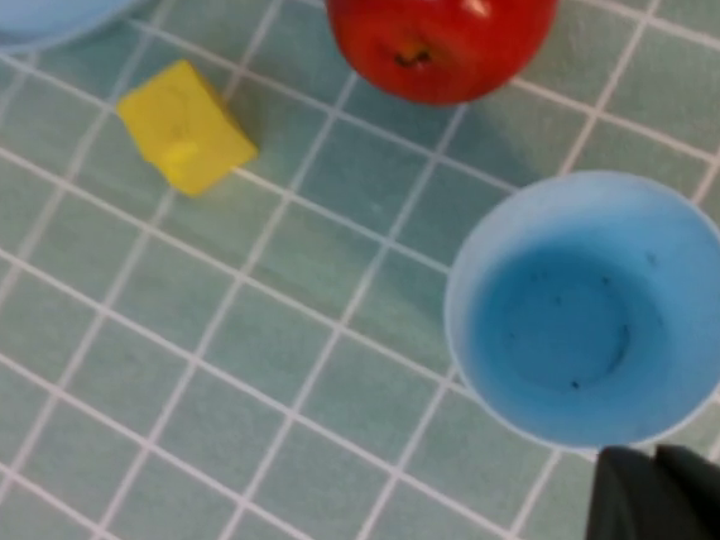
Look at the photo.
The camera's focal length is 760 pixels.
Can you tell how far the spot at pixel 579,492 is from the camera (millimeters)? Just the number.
287
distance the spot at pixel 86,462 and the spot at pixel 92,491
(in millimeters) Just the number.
12
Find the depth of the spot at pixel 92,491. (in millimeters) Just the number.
317
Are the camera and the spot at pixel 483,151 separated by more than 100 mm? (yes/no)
yes
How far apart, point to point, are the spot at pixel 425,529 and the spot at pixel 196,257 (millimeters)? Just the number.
146
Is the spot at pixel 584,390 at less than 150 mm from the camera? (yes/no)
no
